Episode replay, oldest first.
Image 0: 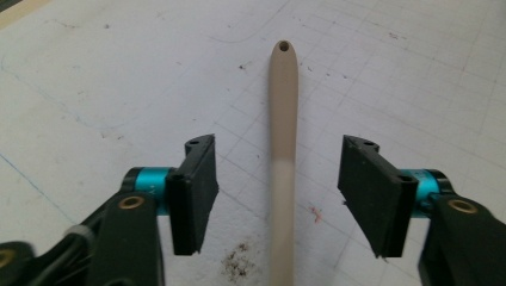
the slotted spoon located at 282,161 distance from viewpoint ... 0.179 metres.
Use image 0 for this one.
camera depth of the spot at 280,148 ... 0.182 metres.
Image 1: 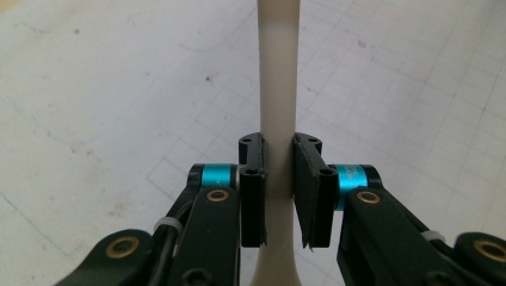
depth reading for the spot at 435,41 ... 0.239 metres.
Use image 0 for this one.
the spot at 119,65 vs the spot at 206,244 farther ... The spot at 119,65.
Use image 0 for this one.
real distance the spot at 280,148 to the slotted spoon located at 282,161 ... 0.010 metres.
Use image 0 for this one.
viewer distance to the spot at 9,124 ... 0.208 metres.
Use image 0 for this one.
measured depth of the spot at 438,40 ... 0.236 metres.
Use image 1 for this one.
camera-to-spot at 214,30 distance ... 0.256 metres.
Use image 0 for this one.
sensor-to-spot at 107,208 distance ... 0.066 metres.
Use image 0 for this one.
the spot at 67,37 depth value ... 0.260 metres.
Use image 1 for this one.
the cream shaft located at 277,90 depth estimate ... 0.088 metres.
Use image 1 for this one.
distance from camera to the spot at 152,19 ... 0.267 metres.
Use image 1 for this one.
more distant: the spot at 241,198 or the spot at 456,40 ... The spot at 456,40.
